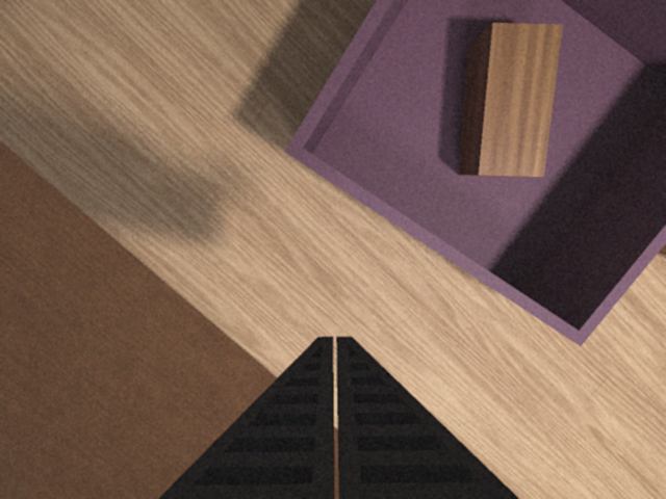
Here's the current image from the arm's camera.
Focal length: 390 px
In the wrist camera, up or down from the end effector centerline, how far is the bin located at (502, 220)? Up 2.9 cm.
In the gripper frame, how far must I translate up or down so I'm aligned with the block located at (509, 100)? Up 9.0 cm.
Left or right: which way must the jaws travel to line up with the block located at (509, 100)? Right.
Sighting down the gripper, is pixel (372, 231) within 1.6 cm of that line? No.
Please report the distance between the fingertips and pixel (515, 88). About 15.4 cm.
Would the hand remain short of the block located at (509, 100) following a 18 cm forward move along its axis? No.
